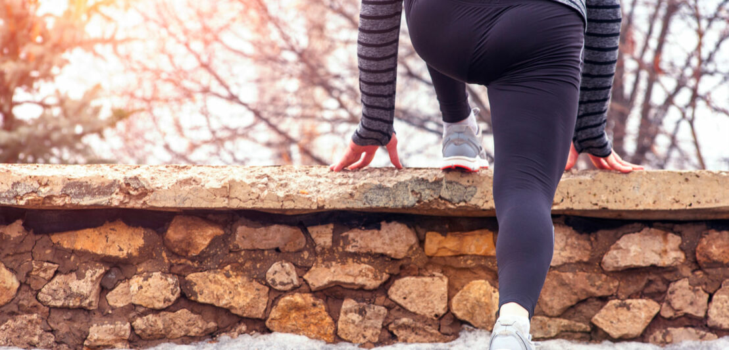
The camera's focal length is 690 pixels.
Estimate how far the point at 583,292 lies from the tan stone block @ 104,240 in the physical scene. (in m) Number only. -> 1.11
How far is the tan stone block @ 104,240 from me, looking through this camera? (in m) Number only. -> 1.59
please estimate depth for the point at 135,266
(in m) Number only. -> 1.60
